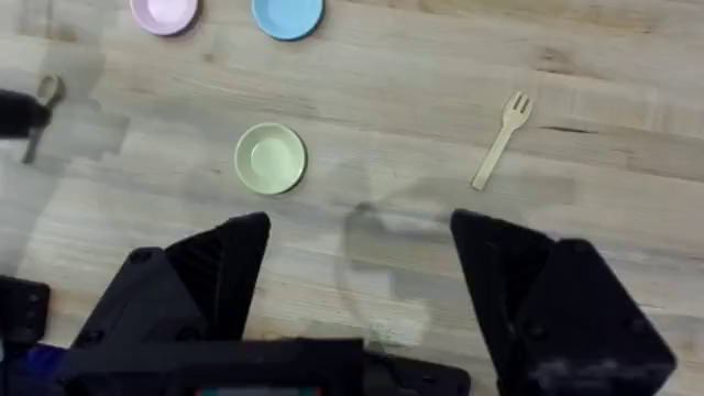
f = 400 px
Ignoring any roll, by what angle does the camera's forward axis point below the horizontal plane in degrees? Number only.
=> 85
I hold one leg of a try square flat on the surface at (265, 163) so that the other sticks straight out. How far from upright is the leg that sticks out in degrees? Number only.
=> 2
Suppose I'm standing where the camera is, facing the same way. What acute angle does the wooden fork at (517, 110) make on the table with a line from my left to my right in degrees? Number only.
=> 62
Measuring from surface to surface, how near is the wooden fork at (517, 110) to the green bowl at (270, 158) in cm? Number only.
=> 18.0
